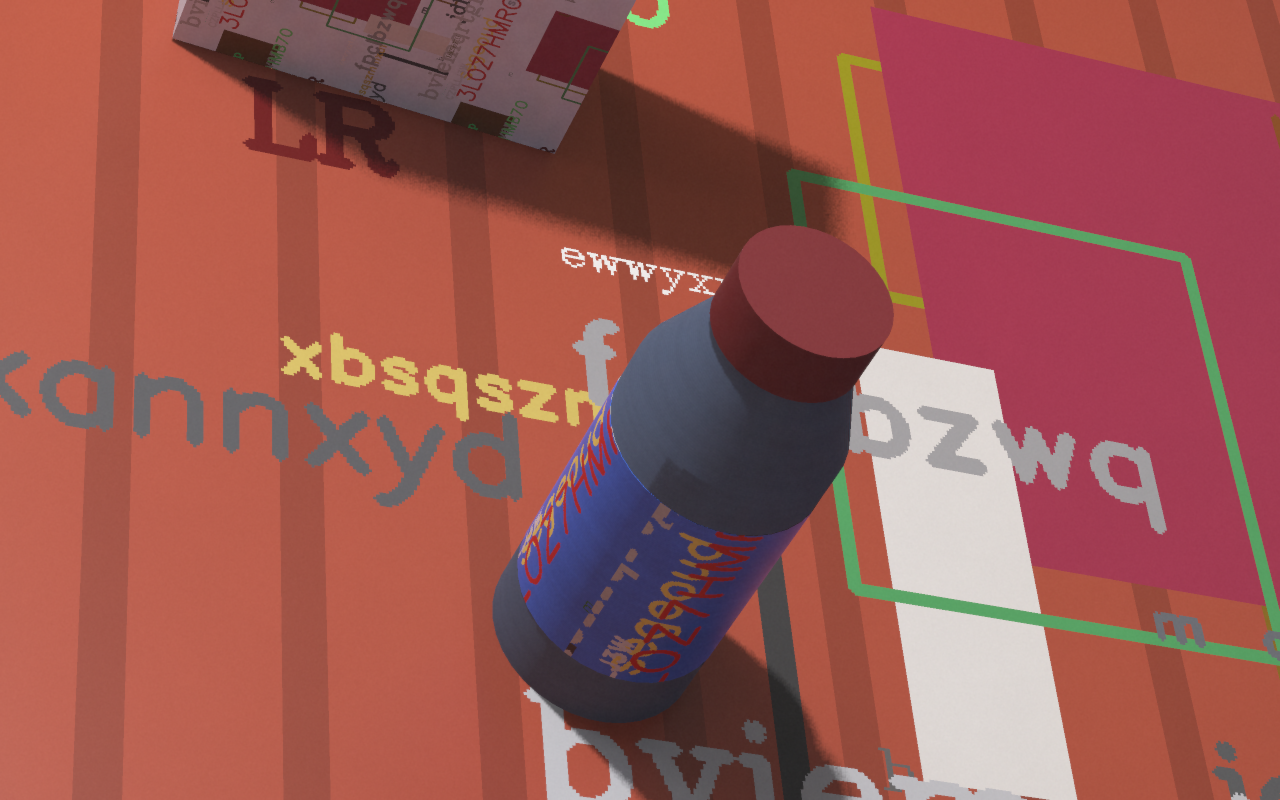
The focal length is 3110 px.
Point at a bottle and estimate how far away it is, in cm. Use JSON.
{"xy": [693, 479], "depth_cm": 55.7}
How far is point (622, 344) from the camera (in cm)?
67.7
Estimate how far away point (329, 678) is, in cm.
59.3
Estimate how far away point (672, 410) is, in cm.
55.6
